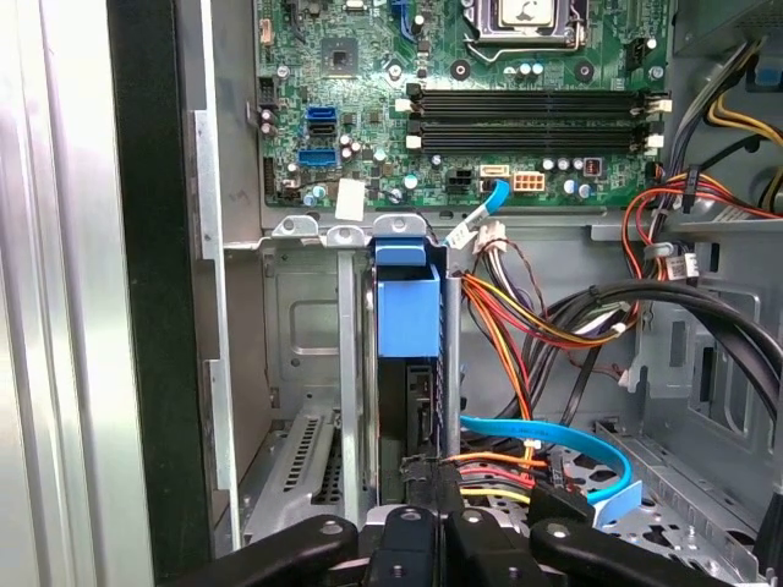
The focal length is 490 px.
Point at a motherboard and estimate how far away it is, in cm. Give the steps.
Pixel: (425, 100)
Edges: (258, 103), (669, 103)
Size in pixels = 669 - 258 = 411 px
Physical size ~ 24.2 cm
Distance from the camera = focal length * physical size / size in pixels = 490 * 24.2 / 411 = 28.9 cm
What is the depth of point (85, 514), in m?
0.34
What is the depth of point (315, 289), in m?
0.32
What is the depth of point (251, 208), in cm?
28.5
